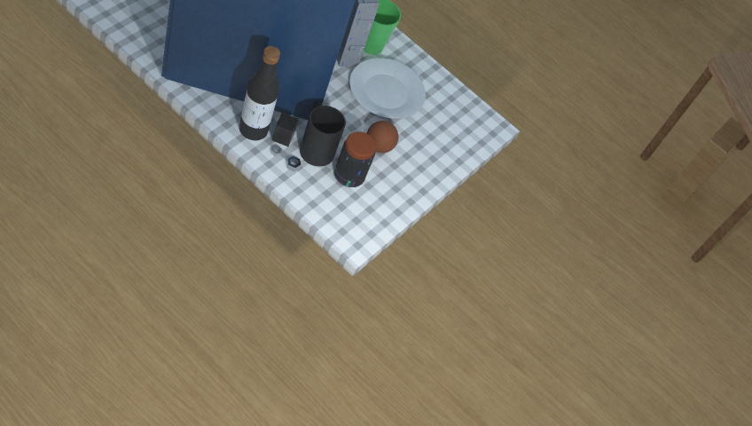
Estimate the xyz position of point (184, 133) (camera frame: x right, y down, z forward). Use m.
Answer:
(-0.539, -0.223, 2.866)

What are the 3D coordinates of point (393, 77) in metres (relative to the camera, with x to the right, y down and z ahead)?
(0.038, -0.297, 2.244)

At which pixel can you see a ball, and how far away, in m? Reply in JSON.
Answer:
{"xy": [384, 136], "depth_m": 2.071}

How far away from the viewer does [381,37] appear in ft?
7.278

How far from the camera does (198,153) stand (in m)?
2.839

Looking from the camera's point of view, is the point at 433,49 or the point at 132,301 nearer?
the point at 132,301

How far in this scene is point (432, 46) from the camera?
330.0cm

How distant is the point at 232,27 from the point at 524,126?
1464 millimetres

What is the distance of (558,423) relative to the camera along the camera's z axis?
2.650 metres

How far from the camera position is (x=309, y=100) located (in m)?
2.074

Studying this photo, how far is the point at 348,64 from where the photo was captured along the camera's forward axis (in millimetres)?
2228

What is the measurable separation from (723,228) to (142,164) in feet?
5.402

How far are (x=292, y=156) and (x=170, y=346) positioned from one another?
719mm

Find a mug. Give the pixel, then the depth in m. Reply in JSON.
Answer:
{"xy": [318, 142], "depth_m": 2.000}

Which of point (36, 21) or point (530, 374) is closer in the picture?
point (530, 374)

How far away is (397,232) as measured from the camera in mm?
2022

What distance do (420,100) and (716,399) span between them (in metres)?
1.281

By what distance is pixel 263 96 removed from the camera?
1.948 m

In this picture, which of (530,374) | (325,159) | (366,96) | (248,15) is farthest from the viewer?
(530,374)
